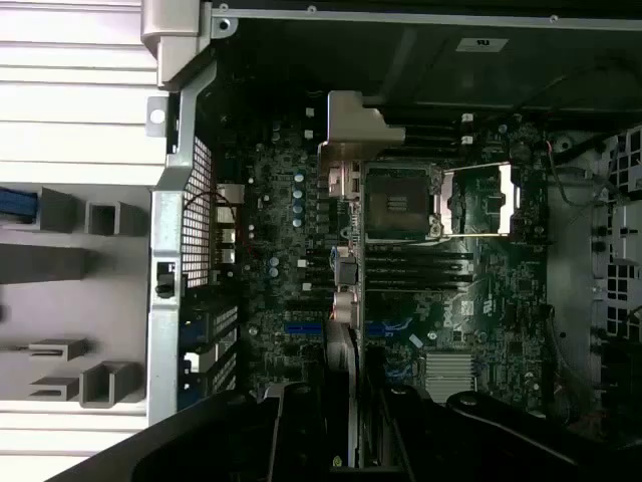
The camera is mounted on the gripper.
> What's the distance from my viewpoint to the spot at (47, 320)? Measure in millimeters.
374 millimeters
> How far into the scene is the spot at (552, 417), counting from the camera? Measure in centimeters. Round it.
36 centimeters
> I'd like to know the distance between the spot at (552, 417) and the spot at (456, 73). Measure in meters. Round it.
0.31 meters
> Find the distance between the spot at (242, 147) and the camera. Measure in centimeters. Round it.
37 centimeters
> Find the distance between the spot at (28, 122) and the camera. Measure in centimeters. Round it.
39 centimeters
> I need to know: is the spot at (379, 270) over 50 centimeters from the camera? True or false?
False
